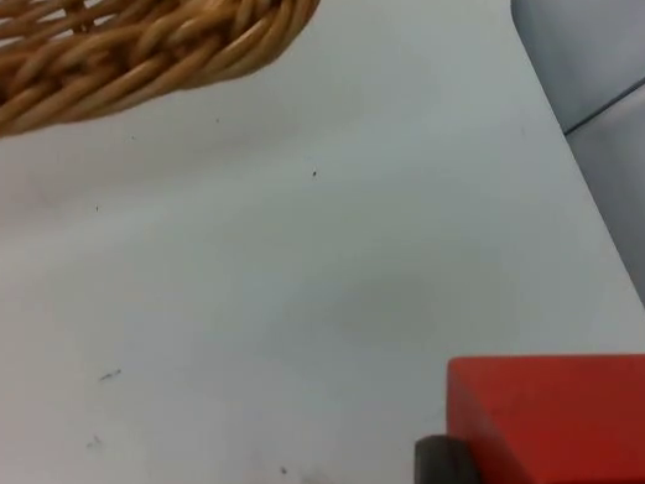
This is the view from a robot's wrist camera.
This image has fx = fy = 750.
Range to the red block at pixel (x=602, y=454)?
around 89mm

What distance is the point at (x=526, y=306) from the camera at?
around 501mm

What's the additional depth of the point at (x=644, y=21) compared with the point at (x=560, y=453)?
around 387mm

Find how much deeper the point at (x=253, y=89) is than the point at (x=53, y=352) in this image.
around 70mm

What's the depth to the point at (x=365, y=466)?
around 444mm

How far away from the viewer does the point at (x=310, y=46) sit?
around 501mm

